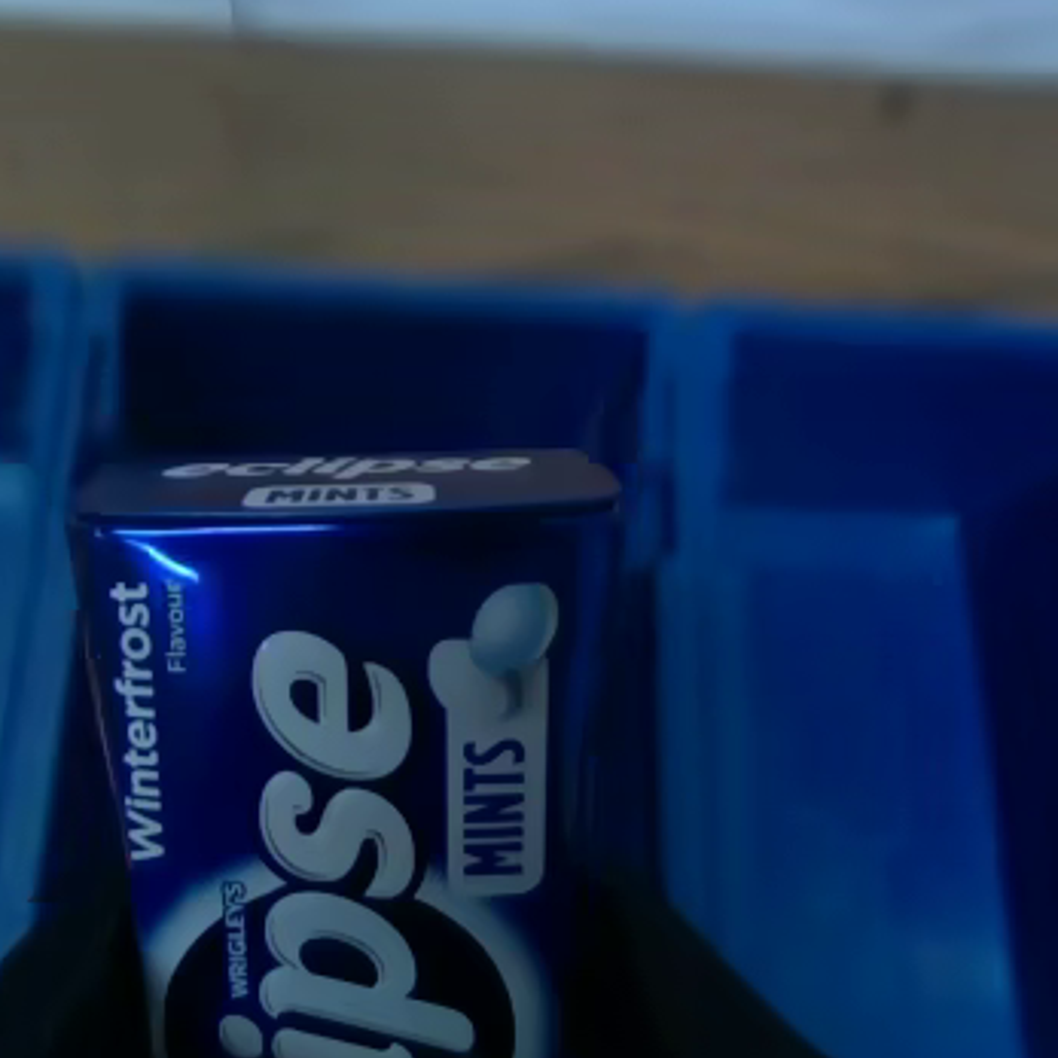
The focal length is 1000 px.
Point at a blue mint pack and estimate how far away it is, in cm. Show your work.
Pixel: (343, 602)
Edges: (108, 762), (583, 762)
Apparent span = 583 - 108 = 475 px
True span ≈ 3.1 cm
Distance = focal length · true span / apparent span = 1000 · 3.1 / 475 = 6.5 cm
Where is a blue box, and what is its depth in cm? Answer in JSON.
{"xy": [980, 663], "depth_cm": 22.9}
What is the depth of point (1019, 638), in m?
0.217
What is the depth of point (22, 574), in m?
0.143
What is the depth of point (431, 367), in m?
0.174
